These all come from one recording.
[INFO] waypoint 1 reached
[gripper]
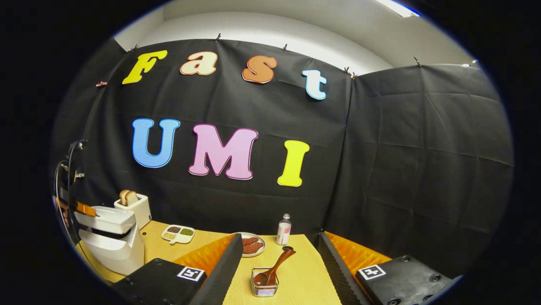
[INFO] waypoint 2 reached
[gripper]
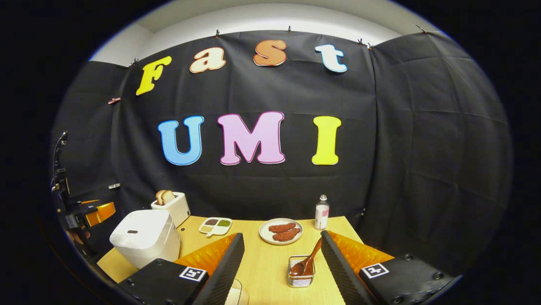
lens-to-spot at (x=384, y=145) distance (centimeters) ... 79.2
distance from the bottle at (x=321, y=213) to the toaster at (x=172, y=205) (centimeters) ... 73.8
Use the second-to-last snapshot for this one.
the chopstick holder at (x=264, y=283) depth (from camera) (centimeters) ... 31.1
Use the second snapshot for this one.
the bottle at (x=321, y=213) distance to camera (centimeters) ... 61.8
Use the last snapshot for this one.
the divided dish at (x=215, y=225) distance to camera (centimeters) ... 69.1
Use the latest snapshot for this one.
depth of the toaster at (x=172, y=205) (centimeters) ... 65.8
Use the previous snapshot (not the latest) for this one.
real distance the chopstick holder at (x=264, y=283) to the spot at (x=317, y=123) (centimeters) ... 103.0
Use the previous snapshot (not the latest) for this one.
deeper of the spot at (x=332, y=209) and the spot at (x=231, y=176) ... spot at (x=332, y=209)
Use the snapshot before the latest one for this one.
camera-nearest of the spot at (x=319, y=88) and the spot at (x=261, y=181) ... spot at (x=261, y=181)
